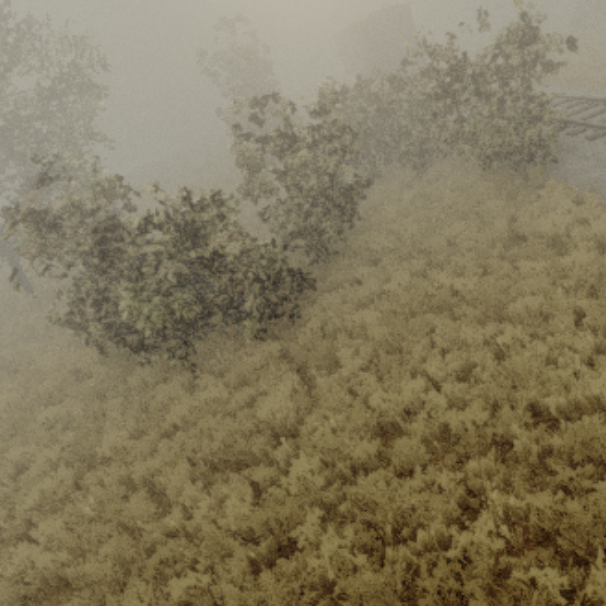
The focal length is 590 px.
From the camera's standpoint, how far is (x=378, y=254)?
13934 millimetres

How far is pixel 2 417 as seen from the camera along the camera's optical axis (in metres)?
14.8

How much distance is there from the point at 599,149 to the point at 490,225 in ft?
11.9

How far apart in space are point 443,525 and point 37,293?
2211 cm

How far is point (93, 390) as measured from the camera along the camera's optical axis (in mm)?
13176

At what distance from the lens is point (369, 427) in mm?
8248

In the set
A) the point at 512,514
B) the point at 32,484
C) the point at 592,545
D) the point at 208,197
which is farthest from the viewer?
the point at 208,197

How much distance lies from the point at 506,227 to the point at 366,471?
6.40m

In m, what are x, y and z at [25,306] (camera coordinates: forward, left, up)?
(24.20, 9.85, -0.12)

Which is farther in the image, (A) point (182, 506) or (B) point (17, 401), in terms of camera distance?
(B) point (17, 401)

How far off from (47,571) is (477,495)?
225 inches

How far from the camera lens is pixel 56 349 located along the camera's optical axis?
724 inches

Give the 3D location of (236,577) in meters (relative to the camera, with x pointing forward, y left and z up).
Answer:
(6.76, 0.66, -2.99)

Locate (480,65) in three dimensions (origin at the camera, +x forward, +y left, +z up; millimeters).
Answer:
(13171, -4154, 5510)

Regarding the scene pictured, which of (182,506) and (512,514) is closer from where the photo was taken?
(512,514)

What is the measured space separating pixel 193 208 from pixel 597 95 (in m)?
13.8

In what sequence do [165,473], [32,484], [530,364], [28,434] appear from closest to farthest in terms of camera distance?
[530,364] < [165,473] < [32,484] < [28,434]

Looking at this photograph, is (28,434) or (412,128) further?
(412,128)

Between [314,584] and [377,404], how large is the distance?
274 cm

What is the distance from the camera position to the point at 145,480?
32.2ft

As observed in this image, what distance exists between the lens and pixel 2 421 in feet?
47.7

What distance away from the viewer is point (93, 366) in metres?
15.5

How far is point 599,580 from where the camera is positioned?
4493 mm
